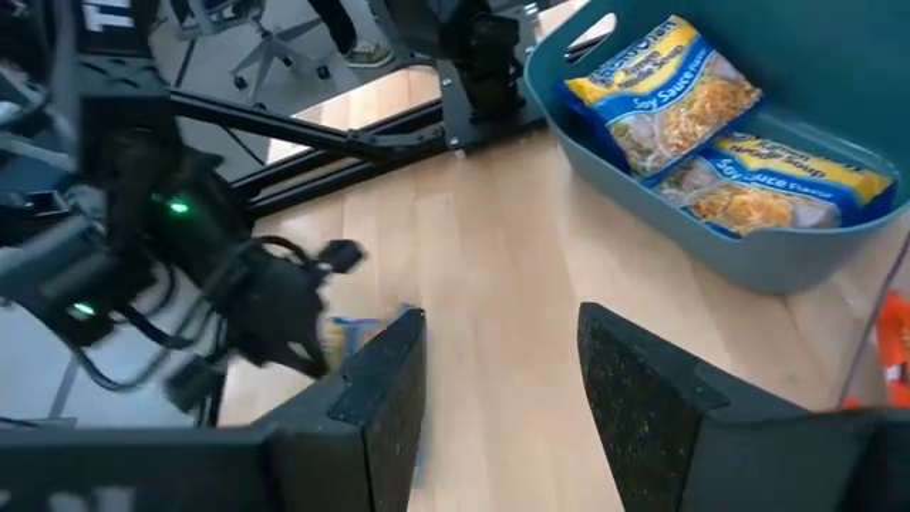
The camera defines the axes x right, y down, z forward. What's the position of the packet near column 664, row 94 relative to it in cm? [17.3, -13.2, 37.5]
